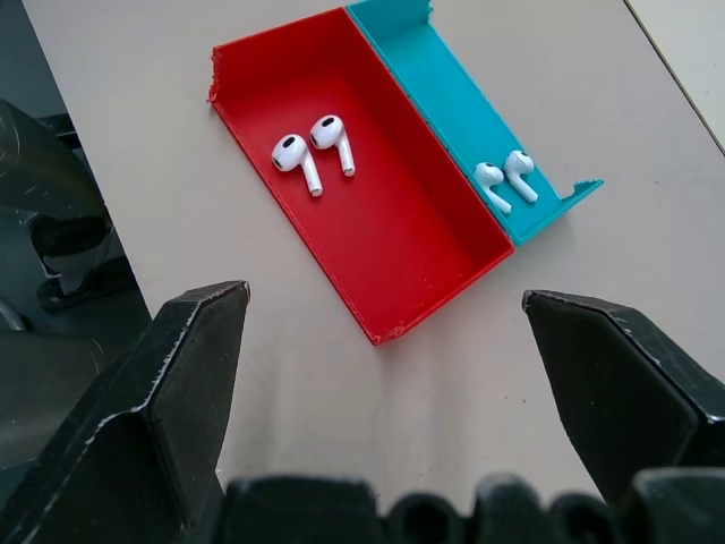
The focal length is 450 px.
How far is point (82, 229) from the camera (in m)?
0.61
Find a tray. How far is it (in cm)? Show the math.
Pixel: (401, 235)
Edge pixels: (282, 209), (419, 114)
Span in pixels = √((419 - 282)² + (209 - 114)²) = 167 px
Physical span ≈ 7.9 cm
Distance from the camera = focal length × physical span / span in pixels = 450 × 7.9 / 167 = 21.3 cm
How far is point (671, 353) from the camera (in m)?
0.07
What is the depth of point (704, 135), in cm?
31.8
